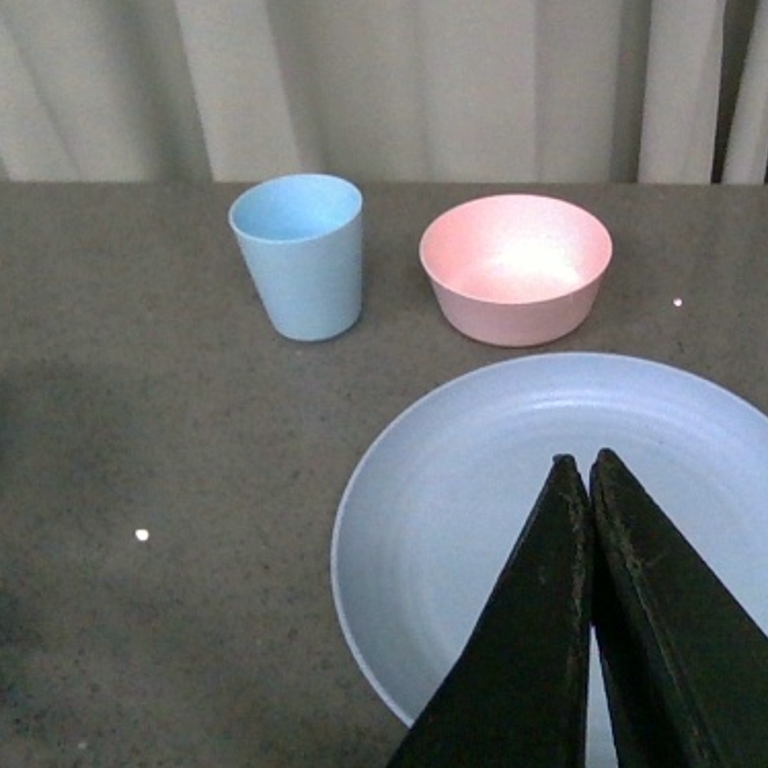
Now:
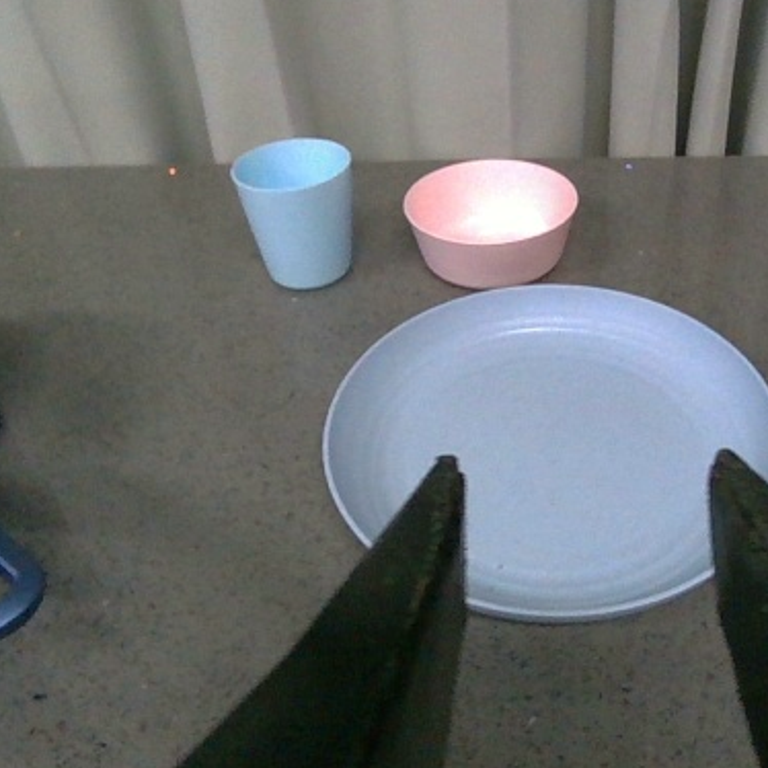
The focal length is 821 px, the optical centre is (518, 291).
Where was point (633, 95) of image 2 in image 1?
[669, 117]
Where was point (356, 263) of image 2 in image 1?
[366, 310]
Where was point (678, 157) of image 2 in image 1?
[715, 184]
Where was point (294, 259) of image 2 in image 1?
[298, 310]
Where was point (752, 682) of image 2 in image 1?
on the gripper
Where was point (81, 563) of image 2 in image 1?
[55, 692]
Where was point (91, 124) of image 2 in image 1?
[80, 136]
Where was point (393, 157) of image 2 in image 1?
[406, 176]
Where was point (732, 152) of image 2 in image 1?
out of view
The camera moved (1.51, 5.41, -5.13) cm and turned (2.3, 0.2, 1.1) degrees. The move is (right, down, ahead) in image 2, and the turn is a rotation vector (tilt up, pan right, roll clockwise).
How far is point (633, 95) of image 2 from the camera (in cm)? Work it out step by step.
In image 1: (669, 117)
Lens distortion: small
With the camera's turn undone = (669, 117) rotated by (-2.3, -0.2, -1.1) degrees = (662, 148)
Shift in y = 148 - 95 = 53 px
Pixels from centre = 148 - 291 = -143 px
Depth = (focal length * move down - pixels from centre * move ahead) / shift = (821 * 5.41 - (-143) * (-5.13)) / 53 = (4441.61 - 733.59) / 53 = 3708.02 / 53 = 70.0 cm
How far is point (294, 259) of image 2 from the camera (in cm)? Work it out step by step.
In image 1: (298, 310)
Lens distortion: small
With the camera's turn undone = (298, 310) rotated by (-2.3, -0.2, -1.1) degrees = (295, 347)
Shift in y = 347 - 259 = 88 px
Pixels from centre = 347 - 291 = 56 px
Depth = (focal length * move down - pixels from centre * move ahead) / shift = (821 * 5.41 - 56 * (-5.13)) / 88 = (4441.61 - (-287.28)) / 88 = 4728.89 / 88 = 53.7 cm
